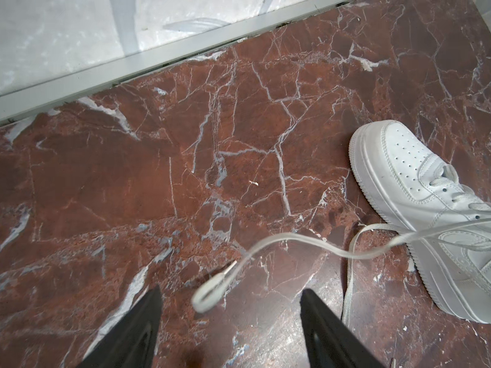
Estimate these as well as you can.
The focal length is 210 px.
For alignment with the white sneaker at 466,242, the direction of travel is right.
In the gripper's forward direction, the gap from the tips to the white sneaker at 466,242 measures 11.0 cm.
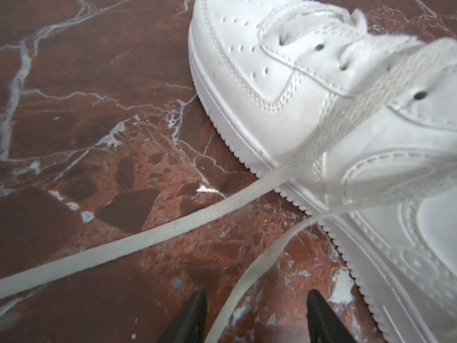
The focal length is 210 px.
For alignment with the white sneaker at 449,258, the direction of travel is right.
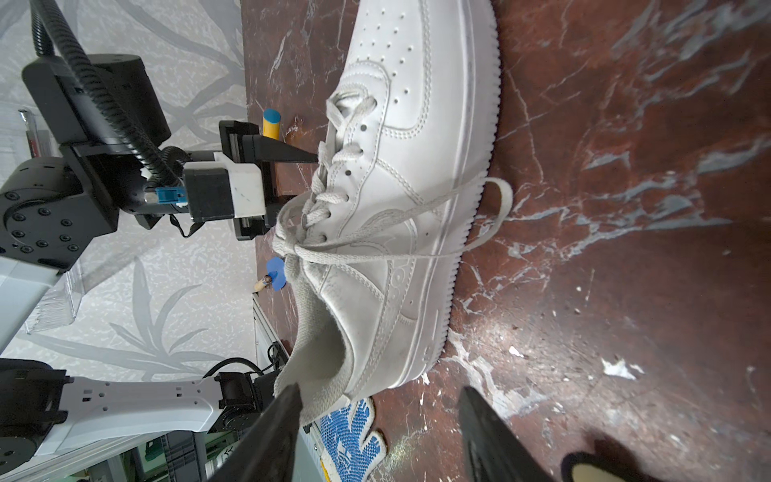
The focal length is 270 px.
For alignment with the blue-dotted glove, the direction of travel is left.
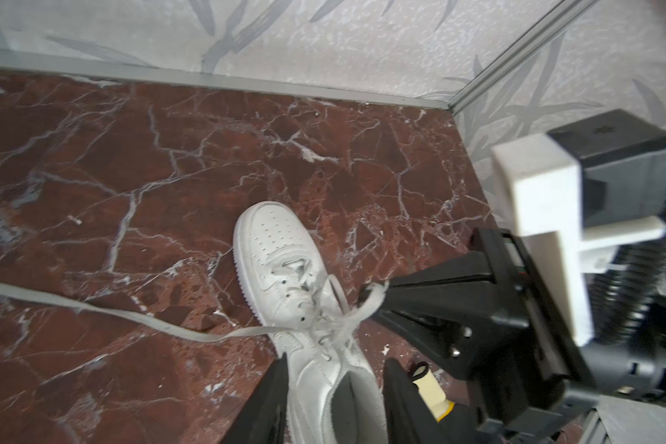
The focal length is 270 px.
For alignment with the white sneaker, the direction of travel is left.
